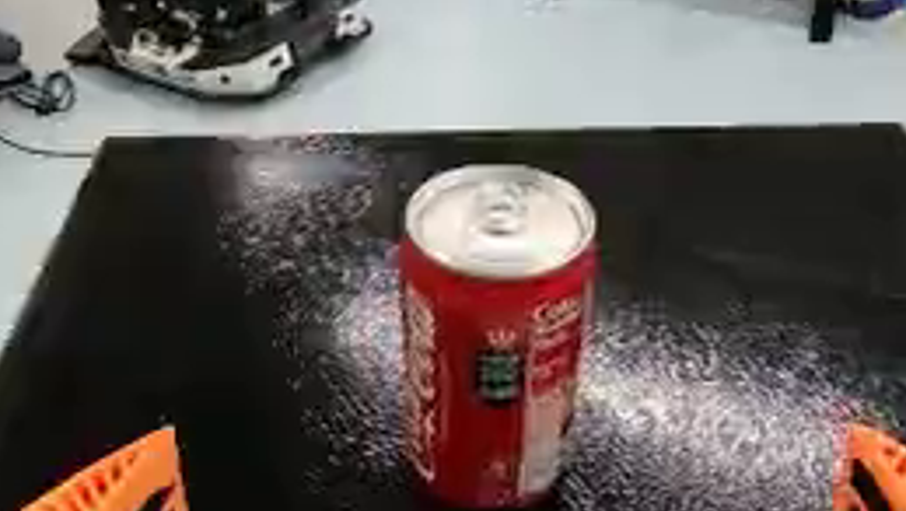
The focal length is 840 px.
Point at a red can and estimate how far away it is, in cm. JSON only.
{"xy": [494, 253], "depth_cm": 23.4}
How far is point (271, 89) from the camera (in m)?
2.124
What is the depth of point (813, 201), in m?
0.445
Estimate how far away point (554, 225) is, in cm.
24.3
